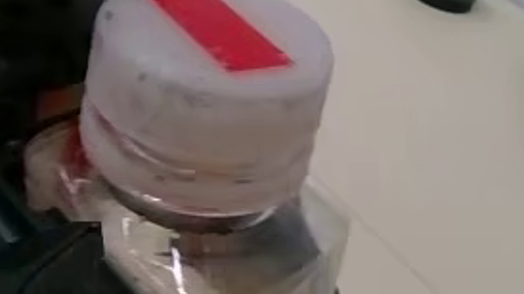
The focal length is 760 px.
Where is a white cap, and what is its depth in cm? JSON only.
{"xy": [207, 75], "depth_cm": 10.9}
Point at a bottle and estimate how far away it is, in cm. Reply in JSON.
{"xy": [186, 155], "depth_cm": 11.3}
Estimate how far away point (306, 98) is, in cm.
11.3
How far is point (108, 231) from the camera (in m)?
0.127
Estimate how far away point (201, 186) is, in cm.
11.6
